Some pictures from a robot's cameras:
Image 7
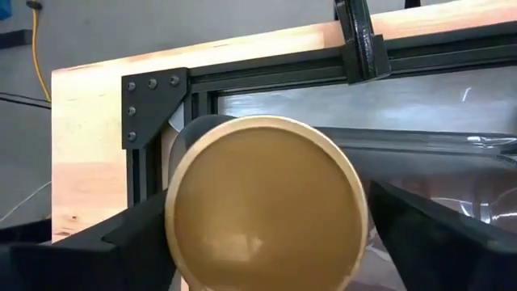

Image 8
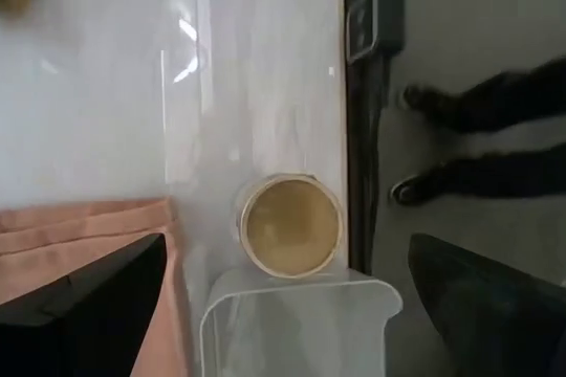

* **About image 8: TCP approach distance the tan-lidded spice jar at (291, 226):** 0.074 m
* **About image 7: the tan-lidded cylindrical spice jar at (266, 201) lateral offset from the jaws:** Left 0.008 m
